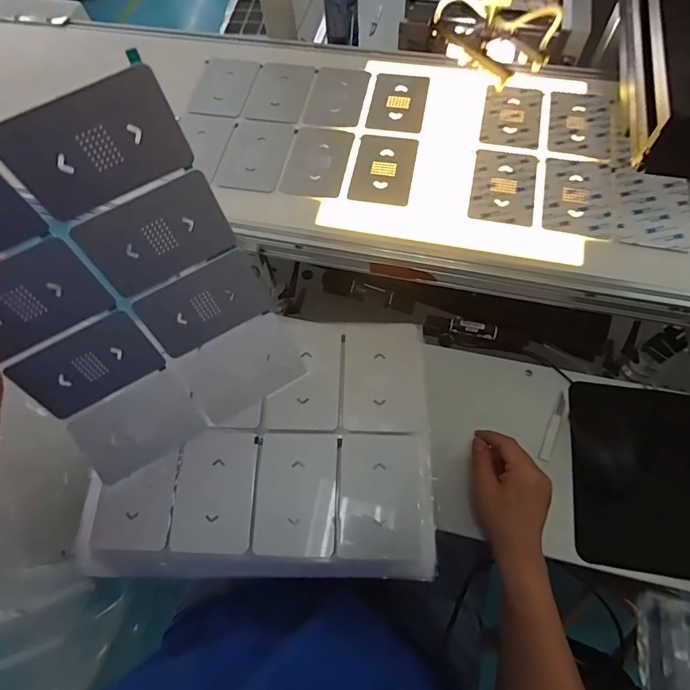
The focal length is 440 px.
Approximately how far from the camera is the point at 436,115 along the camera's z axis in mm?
569

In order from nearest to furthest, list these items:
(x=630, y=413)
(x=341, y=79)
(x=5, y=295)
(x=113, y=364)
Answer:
(x=5, y=295)
(x=113, y=364)
(x=630, y=413)
(x=341, y=79)

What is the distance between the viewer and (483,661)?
55.1 cm

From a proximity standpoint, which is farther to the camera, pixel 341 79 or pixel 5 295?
pixel 341 79

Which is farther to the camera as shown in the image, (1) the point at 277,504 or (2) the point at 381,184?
(2) the point at 381,184

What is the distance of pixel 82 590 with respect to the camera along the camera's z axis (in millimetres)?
965

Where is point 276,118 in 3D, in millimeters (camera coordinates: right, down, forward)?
(-94, -309, 595)

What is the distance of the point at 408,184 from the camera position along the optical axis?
52.4 cm

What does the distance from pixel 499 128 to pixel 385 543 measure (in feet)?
1.684

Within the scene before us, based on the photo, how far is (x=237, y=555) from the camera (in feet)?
1.369

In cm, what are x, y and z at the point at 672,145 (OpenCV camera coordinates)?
(29.4, -17.9, 39.1)

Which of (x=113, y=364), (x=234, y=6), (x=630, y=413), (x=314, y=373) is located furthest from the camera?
(x=234, y=6)

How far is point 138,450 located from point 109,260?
198 mm

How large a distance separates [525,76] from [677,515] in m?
0.584

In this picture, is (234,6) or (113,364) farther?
(234,6)

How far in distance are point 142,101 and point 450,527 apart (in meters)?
0.511

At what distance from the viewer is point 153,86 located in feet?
0.988

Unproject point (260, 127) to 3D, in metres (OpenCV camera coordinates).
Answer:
(-0.112, -0.290, 0.581)

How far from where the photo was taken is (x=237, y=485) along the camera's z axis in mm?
443

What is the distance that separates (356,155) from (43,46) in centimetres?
57.2

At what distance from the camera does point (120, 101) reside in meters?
0.296

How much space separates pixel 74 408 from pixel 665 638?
25.73 inches

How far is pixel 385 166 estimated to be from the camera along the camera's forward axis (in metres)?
0.540
